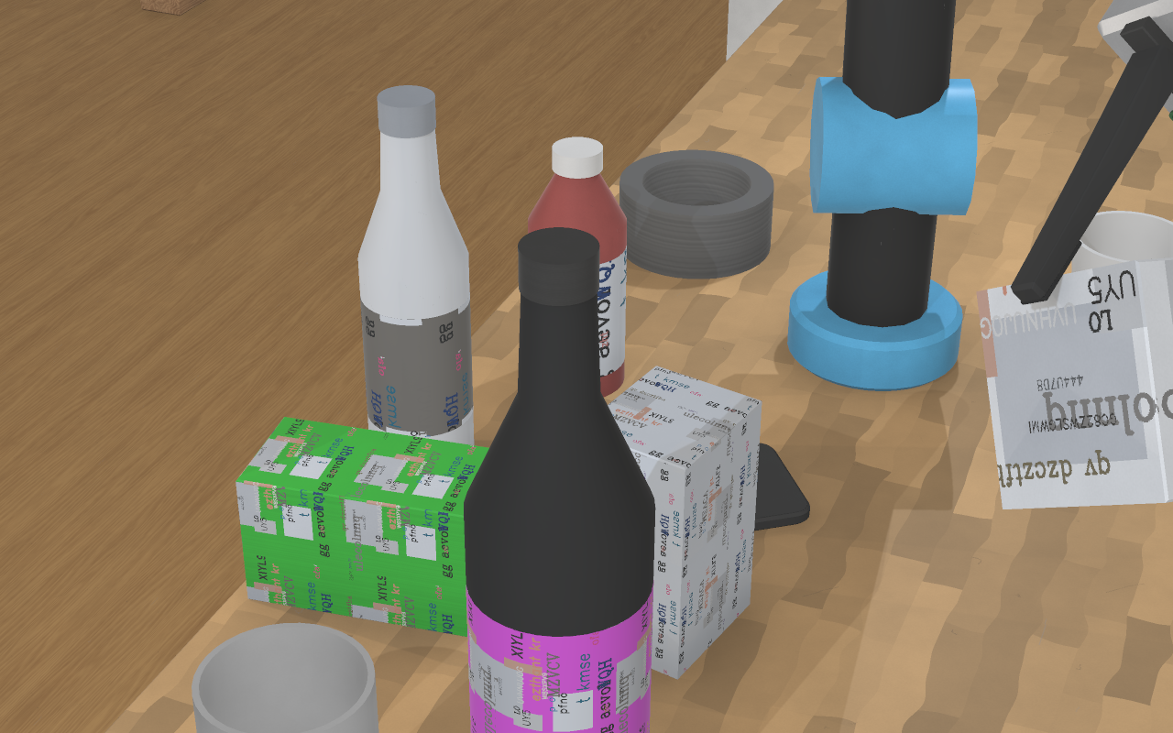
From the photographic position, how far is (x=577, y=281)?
2.312 feet

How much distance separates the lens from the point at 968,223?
140.5 cm

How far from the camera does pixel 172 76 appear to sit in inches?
144.18

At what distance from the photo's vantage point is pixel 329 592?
1.00 m

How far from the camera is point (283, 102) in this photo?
11.677 ft

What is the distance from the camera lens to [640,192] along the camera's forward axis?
133.5 cm

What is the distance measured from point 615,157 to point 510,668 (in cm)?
263.4

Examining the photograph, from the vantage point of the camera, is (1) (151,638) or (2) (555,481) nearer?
(2) (555,481)

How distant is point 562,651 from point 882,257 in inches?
19.35

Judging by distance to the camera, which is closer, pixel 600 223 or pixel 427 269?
pixel 427 269

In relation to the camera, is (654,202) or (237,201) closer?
(654,202)

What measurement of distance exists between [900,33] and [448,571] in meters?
0.41

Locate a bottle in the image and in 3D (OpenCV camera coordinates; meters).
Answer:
(559, 526), at (-0.010, 0.060, 0.736)

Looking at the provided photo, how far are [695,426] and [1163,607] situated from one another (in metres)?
0.28

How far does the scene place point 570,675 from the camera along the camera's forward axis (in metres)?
0.77

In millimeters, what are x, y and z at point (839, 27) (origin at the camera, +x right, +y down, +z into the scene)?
(227, -303, 1741)

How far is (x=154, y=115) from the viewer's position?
350.2cm

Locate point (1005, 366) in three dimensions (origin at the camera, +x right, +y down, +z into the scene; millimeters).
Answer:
(142, 0, 659)
